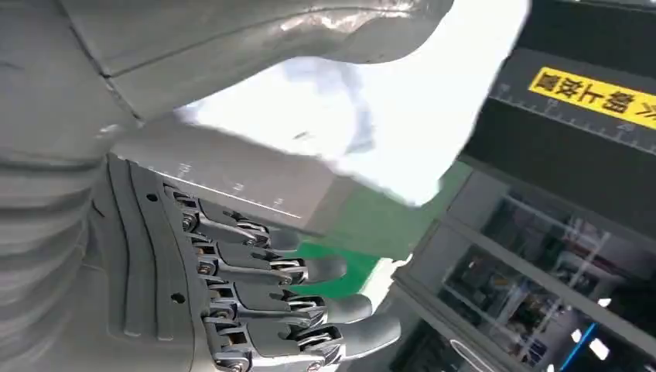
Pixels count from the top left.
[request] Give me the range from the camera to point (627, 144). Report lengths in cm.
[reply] 23.0 cm
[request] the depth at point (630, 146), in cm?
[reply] 22.9 cm
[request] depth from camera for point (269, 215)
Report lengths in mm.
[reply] 326 mm
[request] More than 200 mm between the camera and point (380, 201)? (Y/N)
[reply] Y
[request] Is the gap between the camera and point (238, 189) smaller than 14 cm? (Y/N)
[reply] N
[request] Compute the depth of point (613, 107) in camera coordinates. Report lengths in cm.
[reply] 24.1 cm
